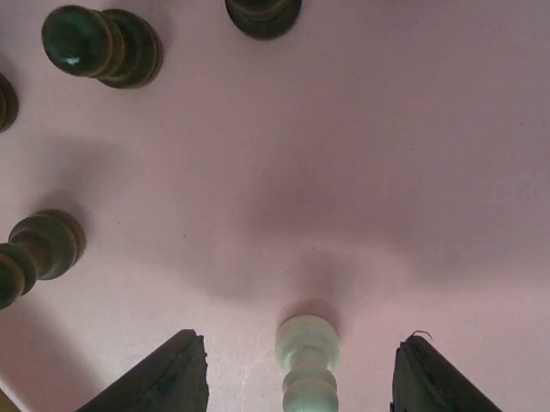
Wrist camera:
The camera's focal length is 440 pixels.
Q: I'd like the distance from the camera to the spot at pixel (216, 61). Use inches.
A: 3.8 in from the camera.
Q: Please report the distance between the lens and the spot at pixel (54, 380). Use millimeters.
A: Roughly 114 mm.
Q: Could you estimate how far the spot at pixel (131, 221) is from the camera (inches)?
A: Looks like 4.2 in.
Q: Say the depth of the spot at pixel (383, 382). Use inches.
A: Roughly 4.6 in.
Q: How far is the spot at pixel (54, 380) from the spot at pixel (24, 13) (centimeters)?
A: approx 8.7 cm
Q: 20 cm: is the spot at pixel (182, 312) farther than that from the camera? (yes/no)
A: no
